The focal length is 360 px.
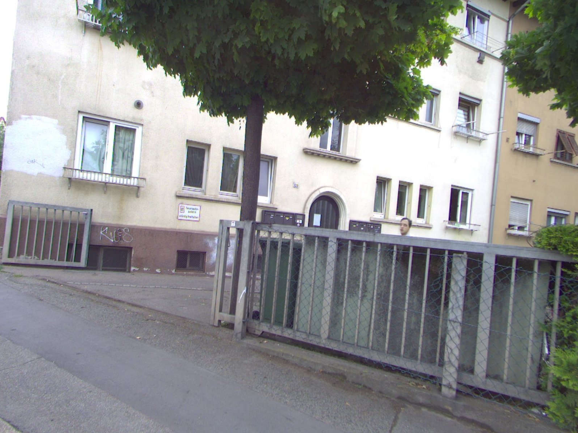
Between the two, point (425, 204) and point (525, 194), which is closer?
point (425, 204)

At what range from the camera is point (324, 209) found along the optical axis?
36.8 ft

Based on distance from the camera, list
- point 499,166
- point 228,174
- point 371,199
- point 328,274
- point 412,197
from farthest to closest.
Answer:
point 499,166
point 412,197
point 371,199
point 228,174
point 328,274

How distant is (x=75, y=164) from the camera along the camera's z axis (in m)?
6.87

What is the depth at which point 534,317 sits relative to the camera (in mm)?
2852

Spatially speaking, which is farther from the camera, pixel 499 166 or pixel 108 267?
pixel 499 166

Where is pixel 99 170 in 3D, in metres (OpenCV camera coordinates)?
(-3.89, -0.92, 7.18)

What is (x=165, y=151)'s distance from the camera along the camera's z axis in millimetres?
7667

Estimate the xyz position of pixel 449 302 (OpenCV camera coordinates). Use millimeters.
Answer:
(1385, 720, 3135)

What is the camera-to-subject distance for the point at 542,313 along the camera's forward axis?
283 cm

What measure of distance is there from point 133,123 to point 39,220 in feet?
8.49

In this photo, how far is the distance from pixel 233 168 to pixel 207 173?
0.92 metres

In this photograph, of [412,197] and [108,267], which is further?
[412,197]

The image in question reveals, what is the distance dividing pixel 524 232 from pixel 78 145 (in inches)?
573

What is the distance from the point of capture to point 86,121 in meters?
7.08

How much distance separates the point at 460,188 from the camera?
479 inches

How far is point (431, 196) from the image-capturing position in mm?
11547

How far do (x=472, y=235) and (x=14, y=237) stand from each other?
12744 millimetres

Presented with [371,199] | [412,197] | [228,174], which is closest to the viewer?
[228,174]

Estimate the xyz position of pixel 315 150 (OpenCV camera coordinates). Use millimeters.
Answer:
(681, -1624, 9260)

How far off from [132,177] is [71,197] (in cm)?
119

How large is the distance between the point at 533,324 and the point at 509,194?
1207 cm

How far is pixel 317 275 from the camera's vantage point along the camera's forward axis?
3.61 meters
